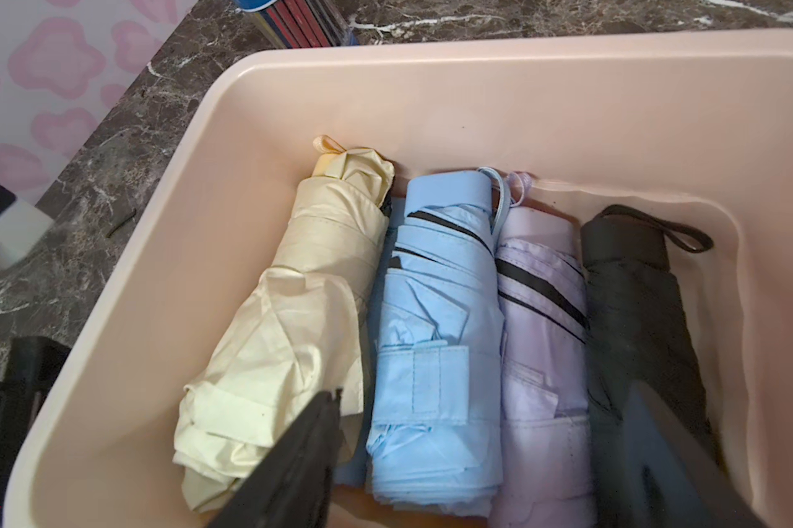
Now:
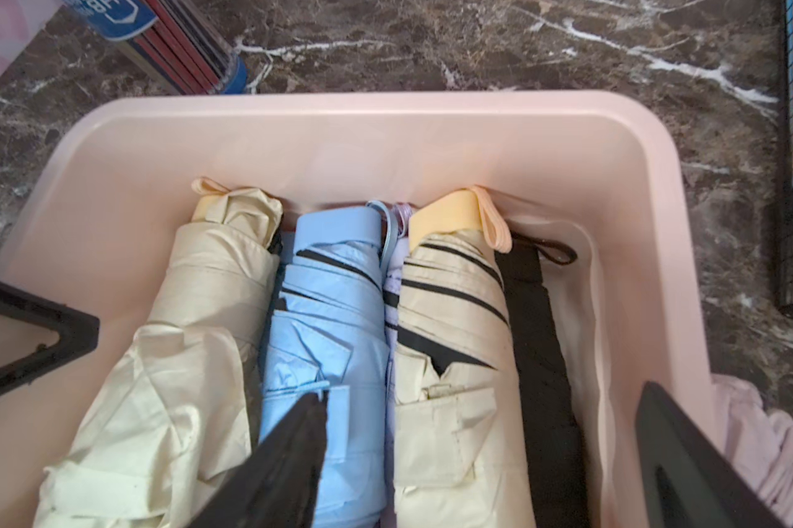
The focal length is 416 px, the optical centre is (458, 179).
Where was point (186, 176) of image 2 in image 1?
[308, 134]
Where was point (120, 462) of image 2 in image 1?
[250, 389]
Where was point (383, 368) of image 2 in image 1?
[498, 337]
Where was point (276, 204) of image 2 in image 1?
[388, 166]
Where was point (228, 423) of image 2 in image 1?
[344, 371]
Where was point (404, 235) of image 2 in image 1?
[518, 206]
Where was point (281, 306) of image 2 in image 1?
[395, 264]
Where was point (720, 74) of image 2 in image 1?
out of view
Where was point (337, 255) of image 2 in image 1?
[450, 216]
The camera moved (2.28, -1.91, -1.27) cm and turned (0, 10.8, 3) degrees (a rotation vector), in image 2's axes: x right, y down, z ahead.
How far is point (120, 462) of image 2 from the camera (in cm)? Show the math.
Match in image 1: (250, 389)
Lens distortion: small, but non-square pixels can throw off triangulation
Estimated depth: about 16.6 cm
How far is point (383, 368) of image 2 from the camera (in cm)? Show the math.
Match in image 1: (498, 337)
Lens distortion: small, but non-square pixels can throw off triangulation
Estimated depth: about 21.2 cm
